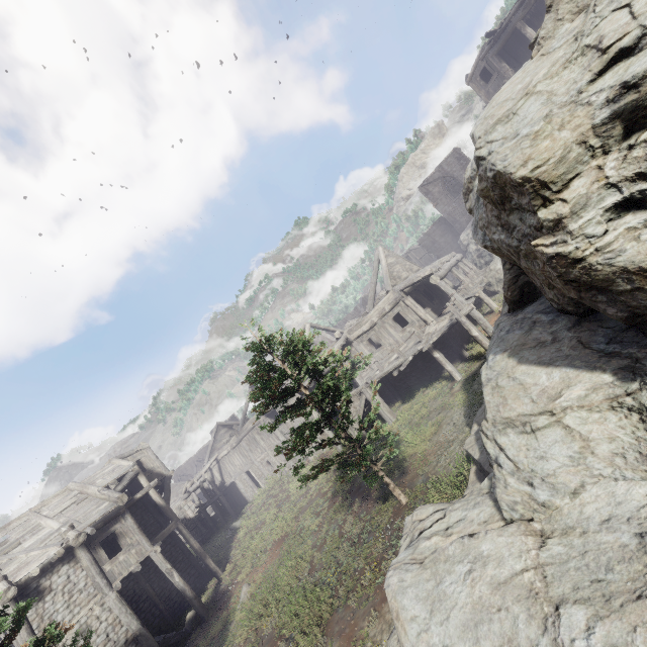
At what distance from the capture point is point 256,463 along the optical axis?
3036cm

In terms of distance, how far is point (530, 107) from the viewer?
3.99 metres

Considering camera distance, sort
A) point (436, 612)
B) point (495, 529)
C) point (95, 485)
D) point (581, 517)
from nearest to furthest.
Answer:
point (581, 517) < point (436, 612) < point (495, 529) < point (95, 485)

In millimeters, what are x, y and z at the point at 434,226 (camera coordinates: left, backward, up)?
(-14607, -42688, 12740)

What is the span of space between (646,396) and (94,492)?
915 inches

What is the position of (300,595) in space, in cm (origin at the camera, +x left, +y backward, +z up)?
(74, -1051, -885)

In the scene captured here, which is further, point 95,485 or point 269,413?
point 269,413

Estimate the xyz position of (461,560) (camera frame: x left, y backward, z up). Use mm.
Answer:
(-2088, -4895, -3587)

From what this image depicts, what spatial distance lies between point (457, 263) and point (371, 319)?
9335 millimetres

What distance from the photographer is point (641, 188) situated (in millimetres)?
3266

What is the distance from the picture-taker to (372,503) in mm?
12703

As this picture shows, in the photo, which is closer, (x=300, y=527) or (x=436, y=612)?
(x=436, y=612)

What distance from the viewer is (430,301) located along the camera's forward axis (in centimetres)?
2123

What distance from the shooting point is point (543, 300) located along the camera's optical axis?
6.40m

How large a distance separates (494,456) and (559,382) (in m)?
1.69

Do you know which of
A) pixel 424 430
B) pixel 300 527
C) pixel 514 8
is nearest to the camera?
pixel 424 430

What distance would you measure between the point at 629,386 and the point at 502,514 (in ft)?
9.18

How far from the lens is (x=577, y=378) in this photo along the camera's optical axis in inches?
192

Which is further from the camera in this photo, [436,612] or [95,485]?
[95,485]

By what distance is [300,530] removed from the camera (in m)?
16.4

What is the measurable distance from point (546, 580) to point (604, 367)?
291cm

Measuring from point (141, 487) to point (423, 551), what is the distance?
895 inches

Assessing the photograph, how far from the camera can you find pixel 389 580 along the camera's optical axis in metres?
5.57
